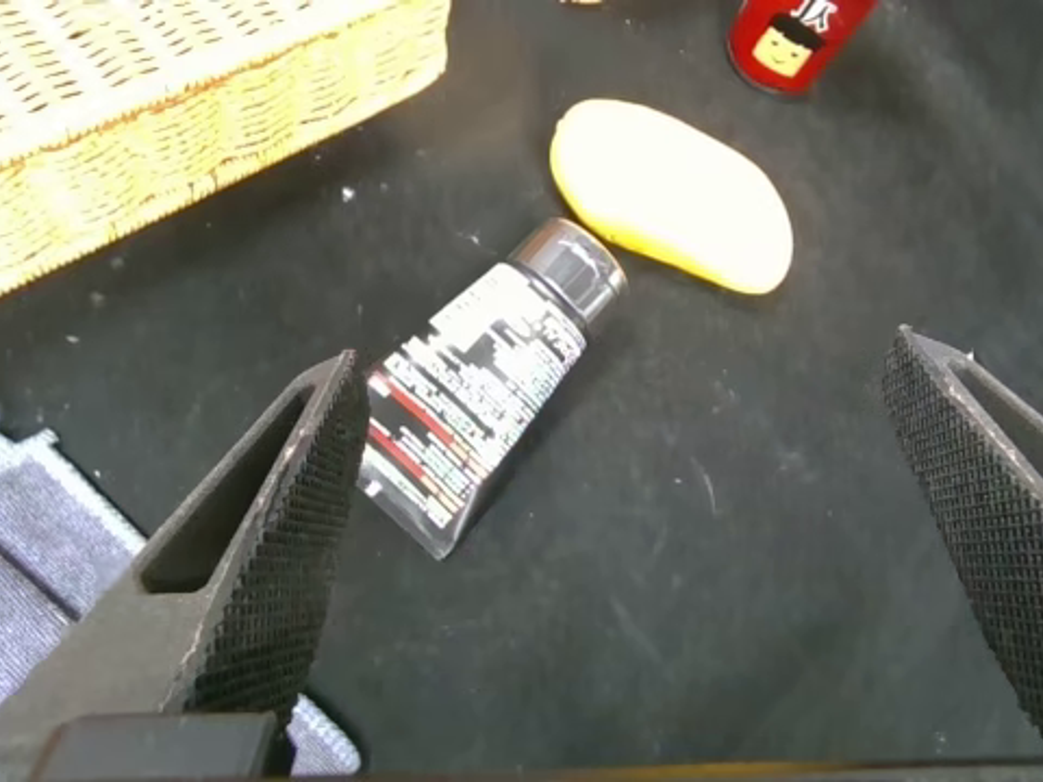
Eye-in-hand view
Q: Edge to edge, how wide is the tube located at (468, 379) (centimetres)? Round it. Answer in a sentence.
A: The width of the tube located at (468, 379) is 5 cm.
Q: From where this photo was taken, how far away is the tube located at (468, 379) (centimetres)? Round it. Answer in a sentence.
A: Relative to the camera, the tube located at (468, 379) sits at a depth of 26 cm.
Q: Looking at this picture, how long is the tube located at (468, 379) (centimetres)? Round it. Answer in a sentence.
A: The longest side of the tube located at (468, 379) is approximately 13 cm.
